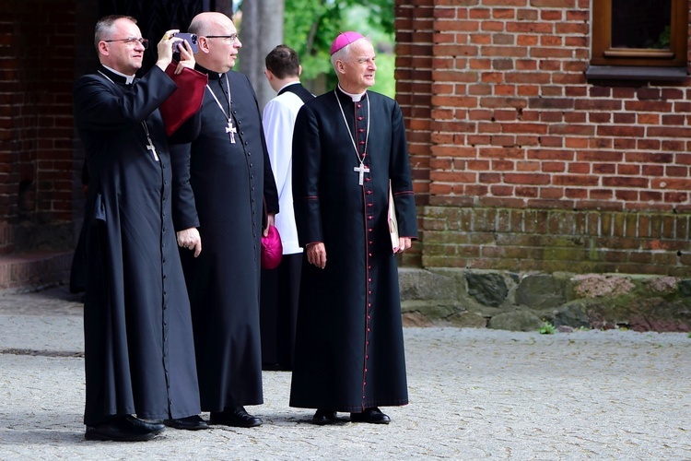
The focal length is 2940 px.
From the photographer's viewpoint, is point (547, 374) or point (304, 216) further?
point (547, 374)

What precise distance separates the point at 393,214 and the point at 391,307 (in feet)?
1.47

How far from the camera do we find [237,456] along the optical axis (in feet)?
39.8

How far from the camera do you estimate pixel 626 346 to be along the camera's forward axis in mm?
19125

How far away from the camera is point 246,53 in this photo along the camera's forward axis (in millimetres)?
25516

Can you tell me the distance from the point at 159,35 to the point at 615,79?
3.16 meters

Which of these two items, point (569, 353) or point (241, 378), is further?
point (569, 353)

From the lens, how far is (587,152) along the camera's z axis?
804 inches

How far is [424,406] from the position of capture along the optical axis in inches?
583

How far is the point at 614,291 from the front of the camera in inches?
802

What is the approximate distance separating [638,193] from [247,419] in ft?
24.0

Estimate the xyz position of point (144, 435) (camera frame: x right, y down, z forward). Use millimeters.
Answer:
(-870, 886, 12711)

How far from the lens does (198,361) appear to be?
44.9 feet

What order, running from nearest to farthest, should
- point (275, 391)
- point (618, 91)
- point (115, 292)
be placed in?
1. point (115, 292)
2. point (275, 391)
3. point (618, 91)

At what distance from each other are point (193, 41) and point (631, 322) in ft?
25.6

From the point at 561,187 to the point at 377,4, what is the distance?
50.8m

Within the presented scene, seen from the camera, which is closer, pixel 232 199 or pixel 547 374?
pixel 232 199

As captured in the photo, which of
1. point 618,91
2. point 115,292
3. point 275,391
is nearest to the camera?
point 115,292

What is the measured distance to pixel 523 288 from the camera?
67.4ft

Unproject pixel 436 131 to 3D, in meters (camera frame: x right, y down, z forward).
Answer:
(0.64, -0.69, 20.61)

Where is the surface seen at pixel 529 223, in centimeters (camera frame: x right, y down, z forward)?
(128, -5, 2052)

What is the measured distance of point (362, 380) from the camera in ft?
45.6

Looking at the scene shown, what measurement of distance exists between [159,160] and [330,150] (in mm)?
1289
